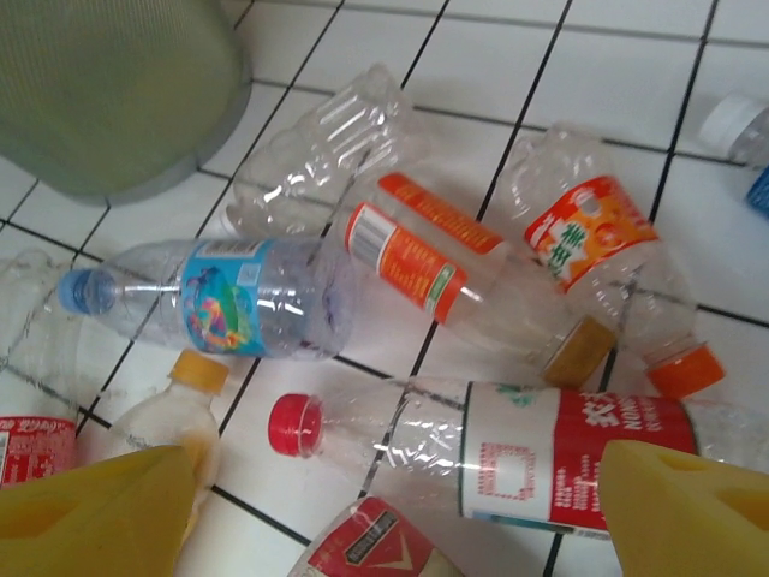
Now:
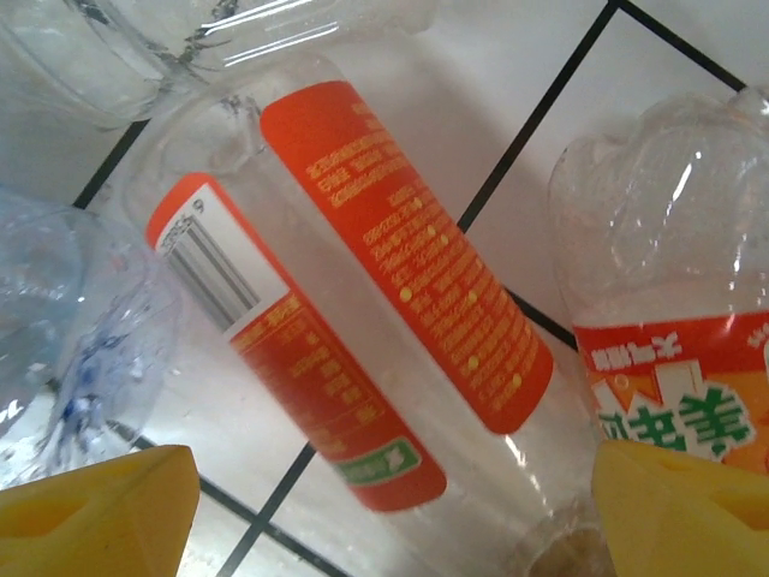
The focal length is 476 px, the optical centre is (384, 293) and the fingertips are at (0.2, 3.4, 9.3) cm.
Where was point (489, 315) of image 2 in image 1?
[468, 223]
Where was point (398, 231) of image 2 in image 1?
[428, 204]
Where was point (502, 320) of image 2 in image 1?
[474, 225]
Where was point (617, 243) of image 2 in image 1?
[524, 194]
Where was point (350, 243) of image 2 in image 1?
[413, 208]
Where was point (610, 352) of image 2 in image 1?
[535, 234]
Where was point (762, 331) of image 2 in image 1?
[574, 194]
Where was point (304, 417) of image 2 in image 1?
[411, 277]
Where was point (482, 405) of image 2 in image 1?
[472, 245]
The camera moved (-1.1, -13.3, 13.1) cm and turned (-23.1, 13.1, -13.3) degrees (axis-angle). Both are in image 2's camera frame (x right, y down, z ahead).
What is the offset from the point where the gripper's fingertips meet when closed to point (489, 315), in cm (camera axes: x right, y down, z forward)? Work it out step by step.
Match in image 1: (468, 223)
Lens distortion: small
Corrected for the turn = (468, 223) rotated by (23.1, -13.1, 13.3) degrees = (402, 19)
Parallax in y = 19 − 315 = -296 px
Pixels from centre = 19 − 293 = -274 px
Depth = (focal length × move down − pixels from centre × move ahead) ÷ parallax = (476 × (-13.3) − (-274) × 13.1) ÷ (-296) = (-6330.8 − (-3589.4)) ÷ (-296) = -2741.4 ÷ (-296) = 9.3 cm
Right of the camera = (x − centre x) × depth ÷ focal length = (489 − 384) × 9.3 ÷ 476 = 2.1 cm
Down from the camera = (y − centre y) × depth ÷ focal length = (315 − 293) × 9.3 ÷ 476 = 0.4 cm
Offset = (right, down, depth) − fingertips = (2.1, 0.4, 9.3) − (0.2, 3.4, 9.3) = (1.9, -3.0, 0.0) cm
Is that point where the fingertips would close? no
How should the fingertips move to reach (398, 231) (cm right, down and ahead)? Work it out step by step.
Match in image 1: (428, 204)
Lens distortion: small
Corrected for the turn = (428, 204) rotated by (23.1, -13.1, 13.3) degrees = (364, -21)
Parallax in y = -21 − 231 = -252 px
Pixels from centre = -21 − 293 = -314 px
Depth = (focal length × move down − pixels from centre × move ahead) ÷ parallax = (476 × (-13.3) − (-314) × 13.1) ÷ (-252) = (-6330.8 − (-4113.4)) ÷ (-252) = -2217.4 ÷ (-252) = 8.8 cm
Right of the camera = (x − centre x) × depth ÷ focal length = (398 − 384) × 8.8 ÷ 476 = 0.3 cm
Down from the camera = (y − centre y) × depth ÷ focal length = (231 − 293) × 8.8 ÷ 476 = -1.1 cm
Offset = (right, down, depth) − fingertips = (0.3, -1.1, 8.8) − (0.2, 3.4, 9.3) = (0.1, -4.5, -0.5) cm
Is that point where the fingertips would close? no
